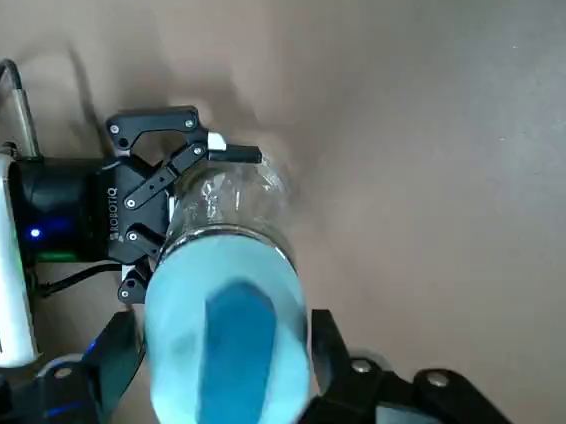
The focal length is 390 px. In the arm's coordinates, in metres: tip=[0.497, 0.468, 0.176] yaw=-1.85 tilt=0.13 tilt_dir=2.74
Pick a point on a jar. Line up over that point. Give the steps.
Jar: at (231, 199)
Spot straight below the gripper: (226, 321)
Gap right in the picture ≈ 0.001 m
Gap up in the picture ≈ 0.037 m
Picture right, in the arm's axes = (cos(yaw), sin(yaw)) = (cos(-1.85), sin(-1.85)) = (-0.276, -0.961)
Picture up, in the arm's axes = (-sin(yaw), cos(yaw)) = (0.961, -0.276)
Move = gap right × picture right + gap up × picture up = 0.001 × (-0.276, -0.961) + 0.037 × (0.961, -0.276) = (0.035, -0.011) m
Target = tip + move = (0.497, 0.468) + (0.035, -0.011) = (0.532, 0.457) m
Length of the move = √(0.035² + (-0.011)²) = 0.037 m
Lined up already (within 0.02 m)? 0.037 ≥ 0.02, so no
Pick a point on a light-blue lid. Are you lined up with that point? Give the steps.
Light-blue lid: at (225, 334)
Spot straight below the gripper: (226, 321)
Gap right in the picture ≈ 0.004 m
Gap up in the picture ≈ 0.022 m, after correcting for the viewing angle (in raw pixels, the point is below the landing spot)
Picture right, in the arm's axes = (cos(yaw), sin(yaw)) = (cos(-1.85), sin(-1.85)) = (-0.276, -0.961)
Picture up, in the arm's axes = (-sin(yaw), cos(yaw)) = (0.961, -0.276)
Move = gap right × picture right + gap up × picture up = 0.004 × (-0.276, -0.961) + 0.022 × (0.961, -0.276) = (0.020, -0.010) m
Target = tip + move = (0.497, 0.468) + (0.020, -0.010) = (0.517, 0.458) m
Length of the move = √(0.020² + (-0.010)²) = 0.022 m
Lined up (within 0.02 m)? 0.022 ≥ 0.02, so no
